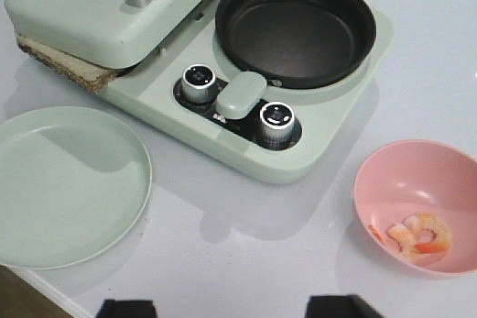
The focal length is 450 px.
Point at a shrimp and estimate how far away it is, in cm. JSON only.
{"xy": [421, 222], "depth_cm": 42.4}
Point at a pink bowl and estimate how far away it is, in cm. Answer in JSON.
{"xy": [409, 178], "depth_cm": 43.7}
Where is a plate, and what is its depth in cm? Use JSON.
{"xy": [51, 188], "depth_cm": 44.5}
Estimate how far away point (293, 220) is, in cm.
44.2
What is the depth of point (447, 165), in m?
0.422
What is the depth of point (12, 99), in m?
0.510
